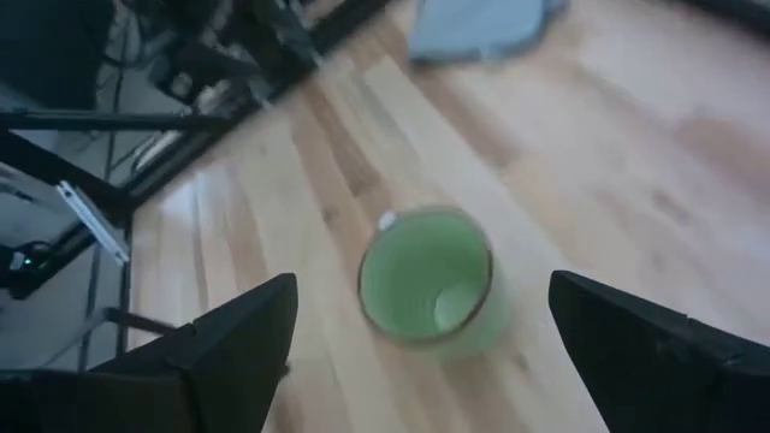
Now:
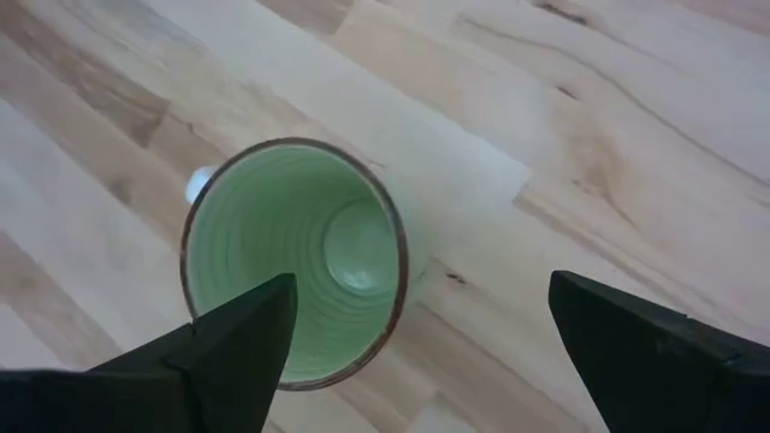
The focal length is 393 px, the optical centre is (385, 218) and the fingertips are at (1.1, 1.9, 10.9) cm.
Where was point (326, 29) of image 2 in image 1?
[496, 165]
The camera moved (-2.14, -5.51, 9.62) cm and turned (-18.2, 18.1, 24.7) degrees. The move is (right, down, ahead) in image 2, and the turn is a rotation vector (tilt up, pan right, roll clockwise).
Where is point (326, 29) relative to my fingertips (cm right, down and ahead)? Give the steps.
Match in image 1: (496, 165)
Lens distortion: small, but there's too little parallax to triangulate reliably
Depth ~ 24.8 cm
Right of the camera = (x - centre x) * depth / focal length = (326 - 385) * 24.8 / 393 = -3.7 cm
Down from the camera = (y - centre y) * depth / focal length = (29 - 218) * 24.8 / 393 = -11.9 cm
From the fingertips = (right, down, depth) - fingertips = (-3.7, -11.9, 24.8) - (1.1, 1.9, 10.9) = (-4.8, -13.8, 13.9) cm
Between the fingers? no
